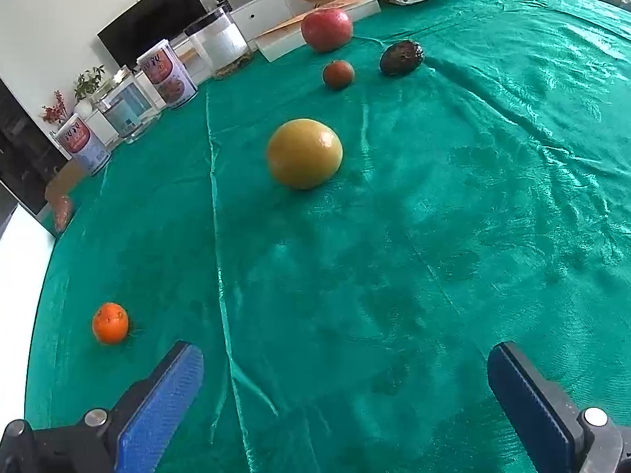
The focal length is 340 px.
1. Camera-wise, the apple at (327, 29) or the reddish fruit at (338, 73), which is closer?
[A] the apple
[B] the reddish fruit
B
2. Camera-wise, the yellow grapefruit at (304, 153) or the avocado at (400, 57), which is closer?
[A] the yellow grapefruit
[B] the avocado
A
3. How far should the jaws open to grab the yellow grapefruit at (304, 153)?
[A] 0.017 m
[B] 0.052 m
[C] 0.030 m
B
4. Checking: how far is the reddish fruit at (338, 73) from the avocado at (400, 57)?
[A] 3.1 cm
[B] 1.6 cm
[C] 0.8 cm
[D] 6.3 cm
D
